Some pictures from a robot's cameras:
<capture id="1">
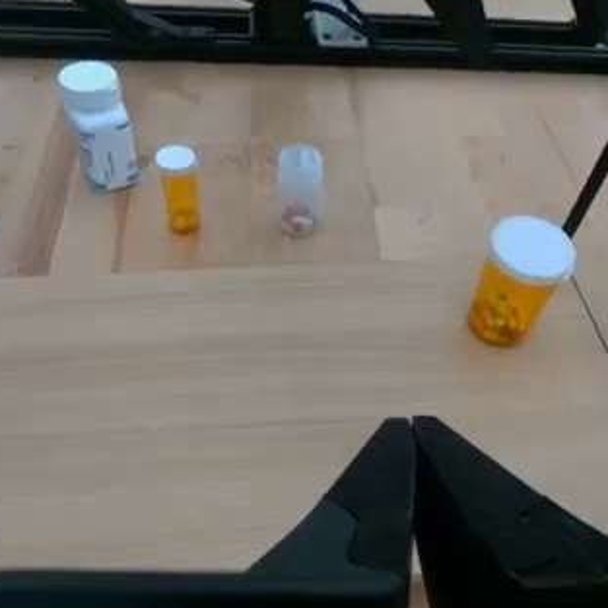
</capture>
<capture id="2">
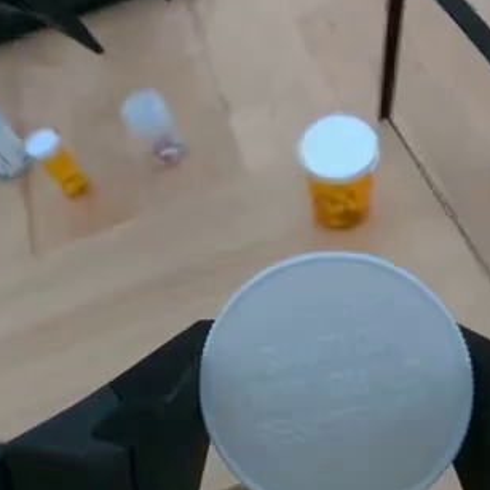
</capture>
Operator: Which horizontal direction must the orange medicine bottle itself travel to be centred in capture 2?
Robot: Right
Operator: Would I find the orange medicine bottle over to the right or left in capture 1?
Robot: Right
